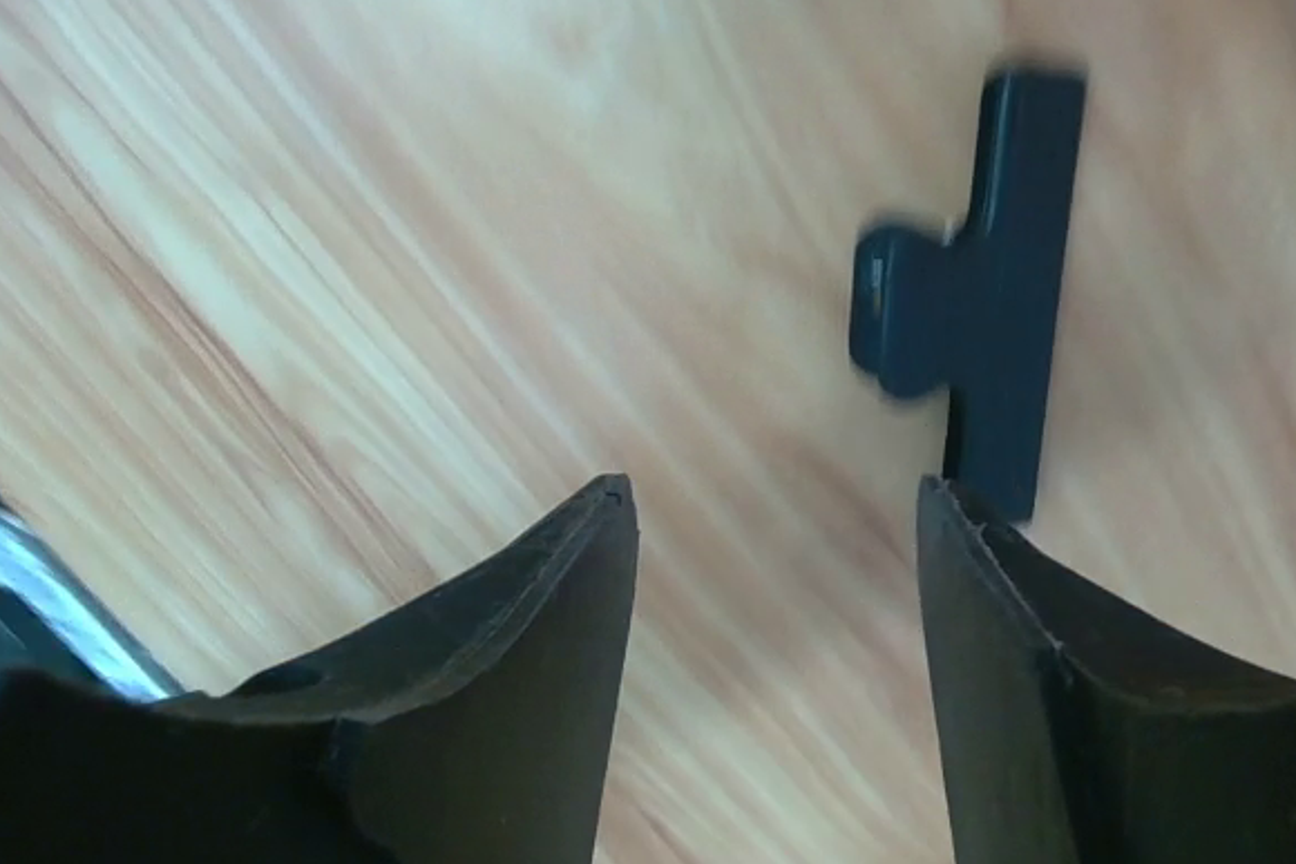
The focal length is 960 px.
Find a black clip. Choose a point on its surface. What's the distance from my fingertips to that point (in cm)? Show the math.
Where the fingertips would meet: at (736, 501), depth ≈ 14.9 cm
Black clip: at (959, 295), depth ≈ 19.5 cm
Forward = object depth - fingertip depth = 19.5 - 14.9 = 4.6 cm
Right of the fingertips ≈ 4.3 cm
Down from the fingertips ≈ -3.6 cm
Distance = √(forward² + right² + down²) = √(4.6² + 4.3² + (-3.6)²) = 7.3 cm
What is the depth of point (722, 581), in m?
0.23
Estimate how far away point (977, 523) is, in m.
0.12
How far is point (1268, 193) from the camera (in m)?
0.20
